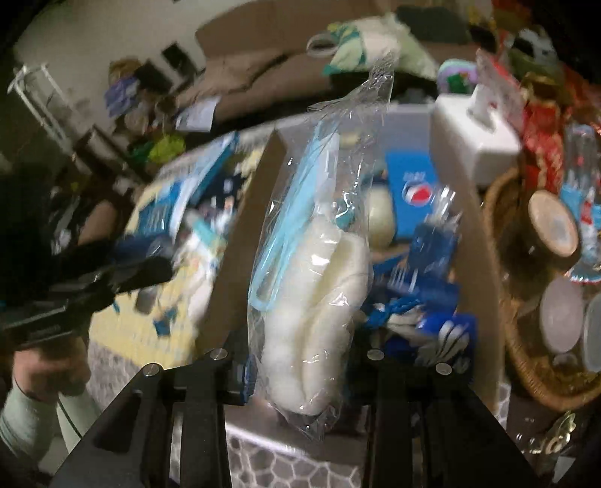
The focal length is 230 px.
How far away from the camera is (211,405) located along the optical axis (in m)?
0.052

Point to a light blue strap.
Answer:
[290,226]

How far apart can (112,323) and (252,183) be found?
19.55 inches

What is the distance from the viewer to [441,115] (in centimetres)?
28.5

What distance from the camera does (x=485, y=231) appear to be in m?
0.153

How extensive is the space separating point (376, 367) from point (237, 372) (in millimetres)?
50

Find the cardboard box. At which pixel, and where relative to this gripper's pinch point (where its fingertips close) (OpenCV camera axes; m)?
(485, 270), offset (0.163, -0.018, 0.021)

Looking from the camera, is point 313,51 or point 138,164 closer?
point 313,51

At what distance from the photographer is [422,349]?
137 millimetres

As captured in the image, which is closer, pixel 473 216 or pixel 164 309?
pixel 473 216

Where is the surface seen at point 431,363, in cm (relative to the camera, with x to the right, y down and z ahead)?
(9.6, 8.0, 13.0)

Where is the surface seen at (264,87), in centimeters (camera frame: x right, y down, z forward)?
(-14.4, -74.9, 87.1)

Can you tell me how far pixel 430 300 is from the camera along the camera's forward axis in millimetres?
195

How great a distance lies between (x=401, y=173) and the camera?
0.311 m

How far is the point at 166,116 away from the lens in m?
1.034

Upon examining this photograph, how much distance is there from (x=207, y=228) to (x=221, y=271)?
0.193 meters

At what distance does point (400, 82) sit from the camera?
688mm

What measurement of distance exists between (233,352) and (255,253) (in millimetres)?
204

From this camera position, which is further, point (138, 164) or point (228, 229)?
point (138, 164)
